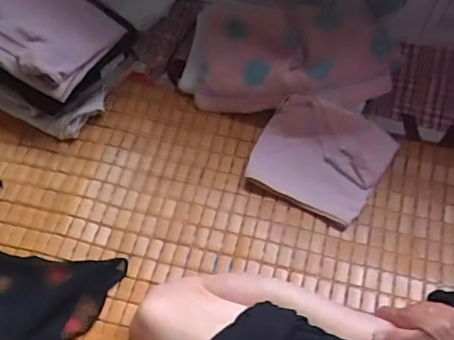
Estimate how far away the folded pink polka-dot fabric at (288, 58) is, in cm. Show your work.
Edge pixels: (188, 57), (394, 64)
True size ≈ 33.6 cm
Size in the image = sqrt((394 - 188)^2 + (64 - 57)^2) = 206 px
Focal length ≈ 530 px
Distance = focal length * true size / size in the image = 530 * 33.6 / 206 = 86.4 cm
